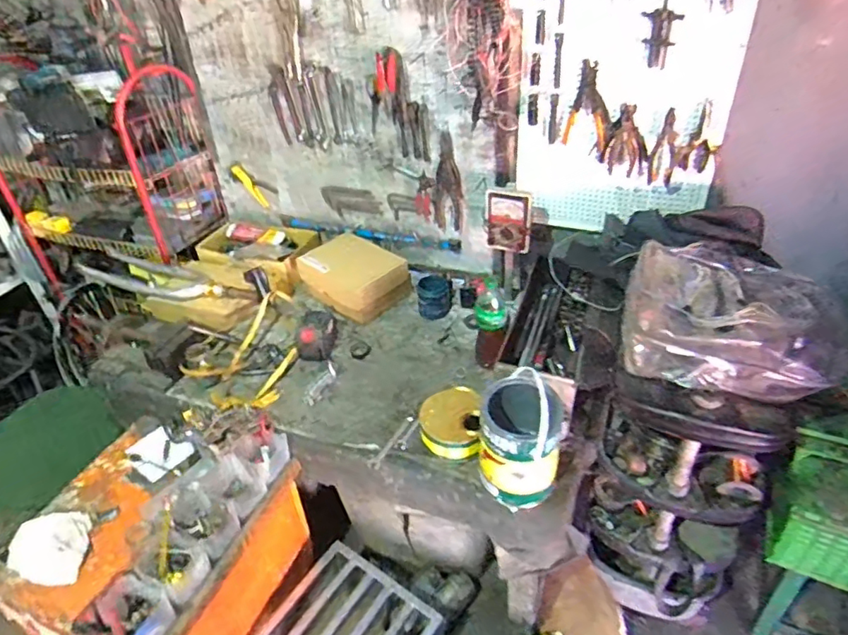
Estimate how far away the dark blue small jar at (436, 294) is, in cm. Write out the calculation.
Edges: (433, 273), (433, 320)
Actual size ≈ 14.0 cm
Apparent size = 320 − 273 = 47 px
Focal length ≈ 550 px
Distance = focal length × actual size / apparent size = 550 × 14.0 / 47 = 163.8 cm
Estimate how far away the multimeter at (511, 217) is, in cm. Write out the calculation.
Edges: (508, 190), (508, 252)
Actual size ≈ 16.6 cm
Apparent size = 252 − 190 = 62 px
Distance = focal length × actual size / apparent size = 550 × 16.6 / 62 = 147.3 cm
